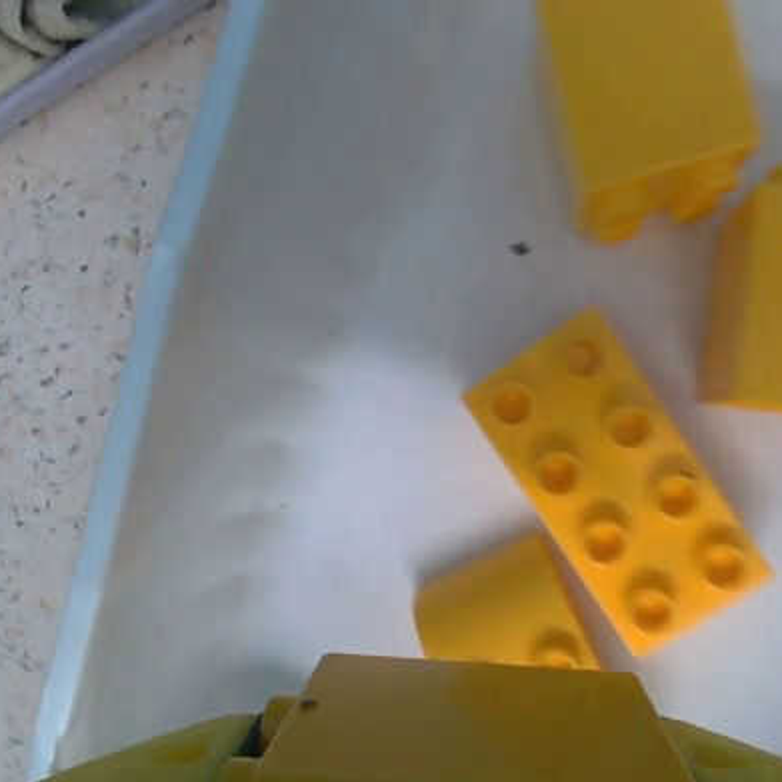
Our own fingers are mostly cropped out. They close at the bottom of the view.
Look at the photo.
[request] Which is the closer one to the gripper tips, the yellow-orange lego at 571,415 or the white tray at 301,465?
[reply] the yellow-orange lego
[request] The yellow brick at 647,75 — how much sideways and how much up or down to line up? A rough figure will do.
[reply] 33 mm right, 74 mm up
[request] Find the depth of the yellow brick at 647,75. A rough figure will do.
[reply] 134 mm
